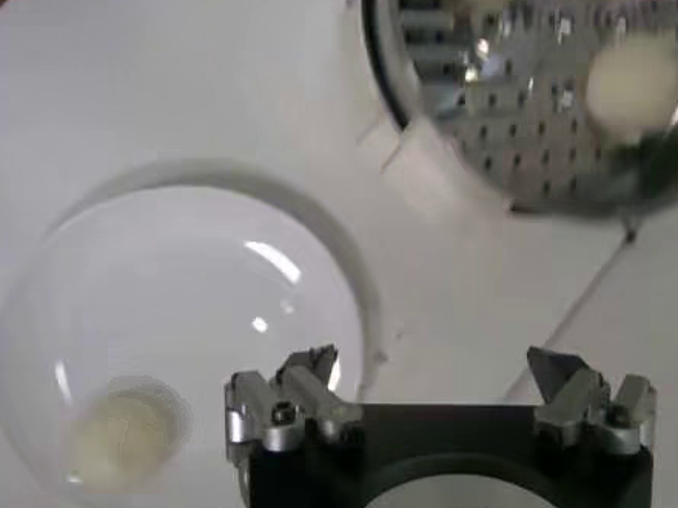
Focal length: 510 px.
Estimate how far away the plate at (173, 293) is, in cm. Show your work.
True size: about 31.3 cm
Opposite edges: (44, 485), (292, 219)
Size in pixels = sqrt((292 - 44)^2 + (485 - 219)^2) = 364 px
Depth = focal length * true size / size in pixels = 510 * 31.3 / 364 = 43.9 cm
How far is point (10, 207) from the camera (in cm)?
41.8
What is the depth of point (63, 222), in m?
0.431
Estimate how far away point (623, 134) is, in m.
0.401
